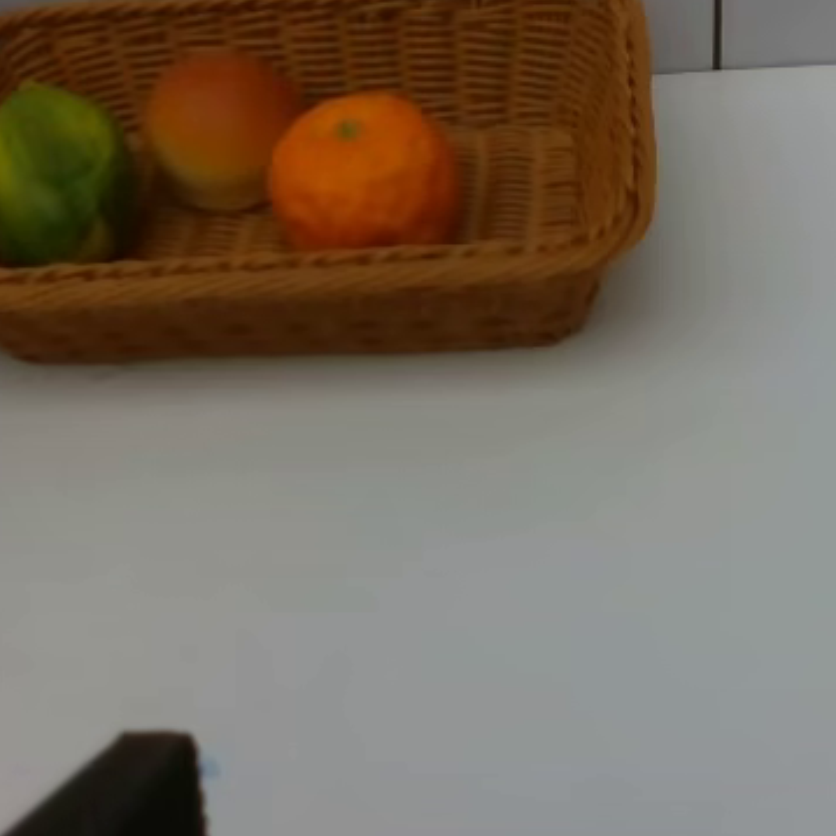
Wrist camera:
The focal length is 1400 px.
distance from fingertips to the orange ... 443 mm.
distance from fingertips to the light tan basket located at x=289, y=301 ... 412 mm.
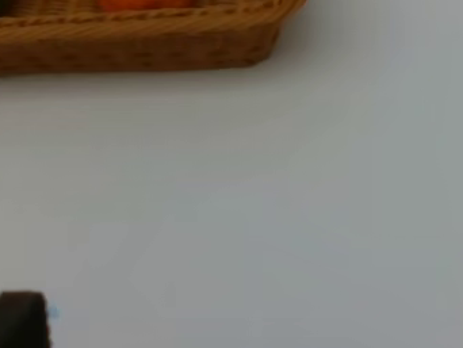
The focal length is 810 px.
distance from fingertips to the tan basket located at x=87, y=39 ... 403 mm.
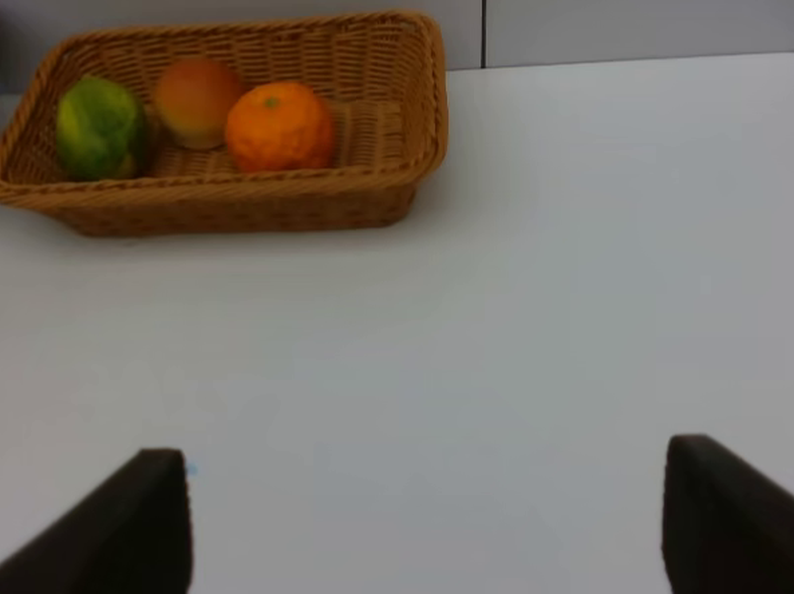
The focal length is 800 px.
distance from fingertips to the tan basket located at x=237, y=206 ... 425 mm.
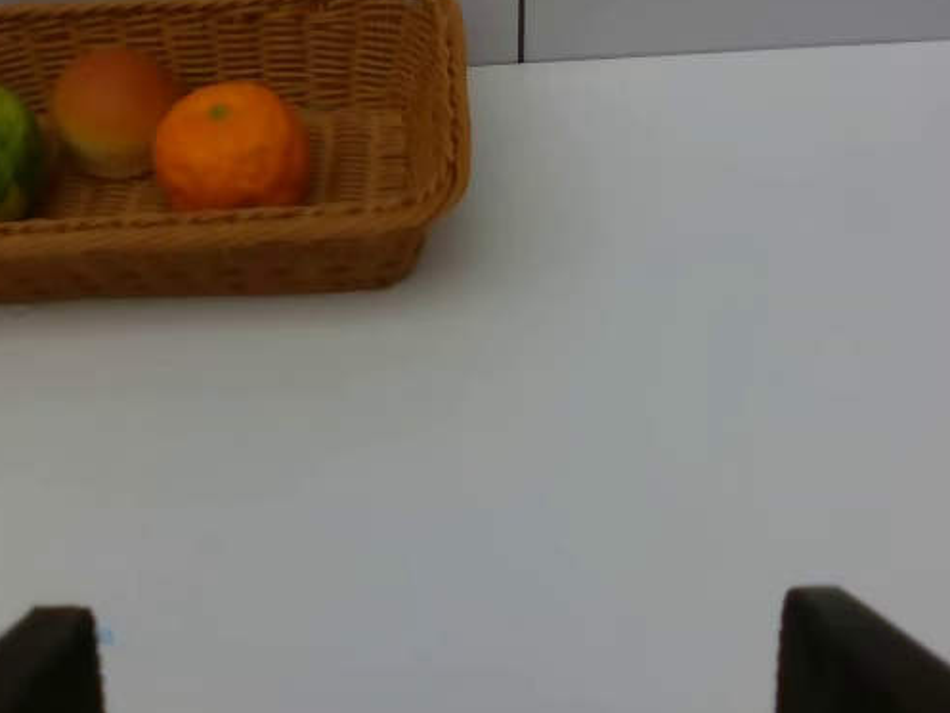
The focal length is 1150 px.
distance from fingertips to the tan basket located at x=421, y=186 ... 439 mm.
